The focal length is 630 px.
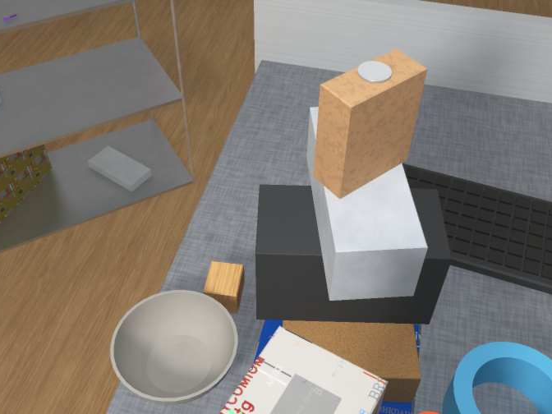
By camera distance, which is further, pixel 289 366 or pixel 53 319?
pixel 53 319

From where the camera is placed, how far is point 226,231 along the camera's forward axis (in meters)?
0.730

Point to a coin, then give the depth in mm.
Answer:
(374,71), 409 mm

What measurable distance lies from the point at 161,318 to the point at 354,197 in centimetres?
27.1

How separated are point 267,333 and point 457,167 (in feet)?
1.174

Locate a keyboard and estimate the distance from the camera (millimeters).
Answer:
(542, 244), 700 millimeters

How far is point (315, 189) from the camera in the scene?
0.513 metres

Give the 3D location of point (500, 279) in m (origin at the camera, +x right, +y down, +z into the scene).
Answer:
(0.244, 0.079, 0.685)

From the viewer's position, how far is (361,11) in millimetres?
867

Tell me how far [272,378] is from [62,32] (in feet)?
7.511

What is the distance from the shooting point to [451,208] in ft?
2.414

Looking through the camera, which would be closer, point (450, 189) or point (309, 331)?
point (309, 331)

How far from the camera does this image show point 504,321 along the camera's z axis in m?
0.652

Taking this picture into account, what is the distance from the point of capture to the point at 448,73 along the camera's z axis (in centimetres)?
90.4

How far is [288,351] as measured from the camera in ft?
0.883

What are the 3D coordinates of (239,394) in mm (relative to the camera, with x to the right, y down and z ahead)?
(-15, 76, 256)

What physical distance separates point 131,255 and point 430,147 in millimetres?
985

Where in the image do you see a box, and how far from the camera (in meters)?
[368, 234], 0.427 meters

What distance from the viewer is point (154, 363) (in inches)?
24.03

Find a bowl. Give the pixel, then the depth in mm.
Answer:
(174, 347), 623 mm

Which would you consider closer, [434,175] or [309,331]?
[309,331]
